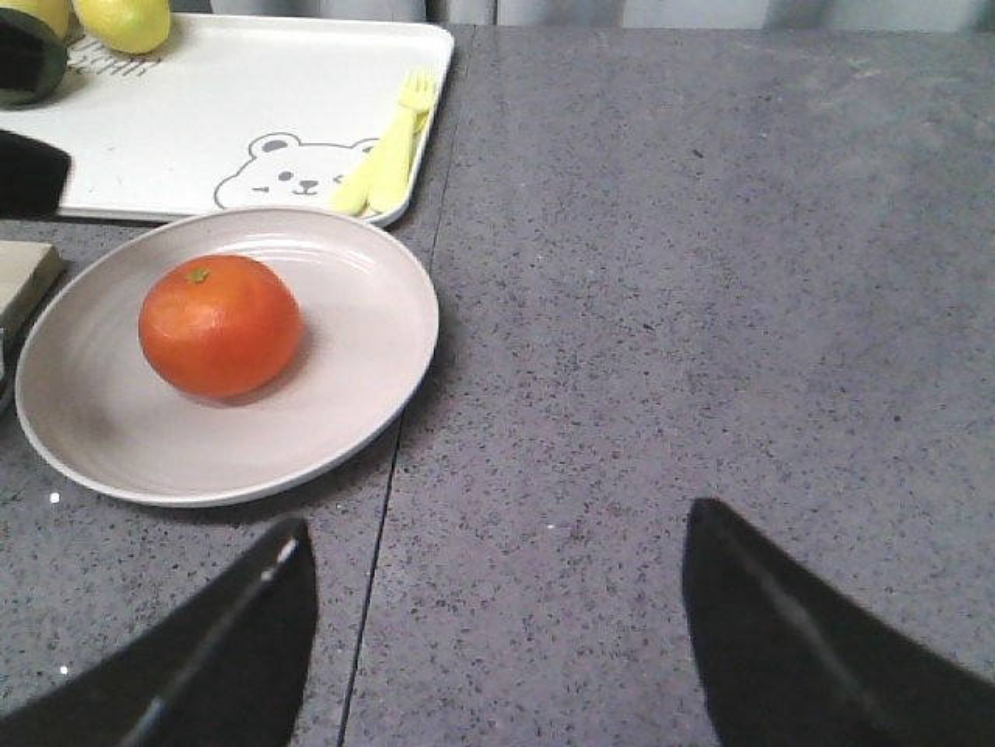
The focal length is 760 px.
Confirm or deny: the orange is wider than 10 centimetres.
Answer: no
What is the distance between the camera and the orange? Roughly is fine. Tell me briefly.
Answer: Approximately 35 centimetres.
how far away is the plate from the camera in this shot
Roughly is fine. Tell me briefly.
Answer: About 42 centimetres.
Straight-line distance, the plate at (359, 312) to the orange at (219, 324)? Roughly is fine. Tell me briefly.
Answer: About 9 centimetres apart.
